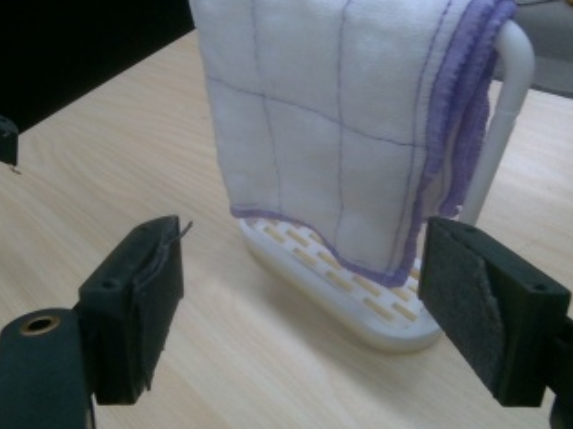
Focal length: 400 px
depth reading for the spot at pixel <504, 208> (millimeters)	310
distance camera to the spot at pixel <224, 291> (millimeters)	291
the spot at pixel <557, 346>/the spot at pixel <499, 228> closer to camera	spot at pixel <557, 346>
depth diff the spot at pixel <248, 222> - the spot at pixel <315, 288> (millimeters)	44
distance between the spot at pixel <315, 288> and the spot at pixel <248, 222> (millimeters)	77
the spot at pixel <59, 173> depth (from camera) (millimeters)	401
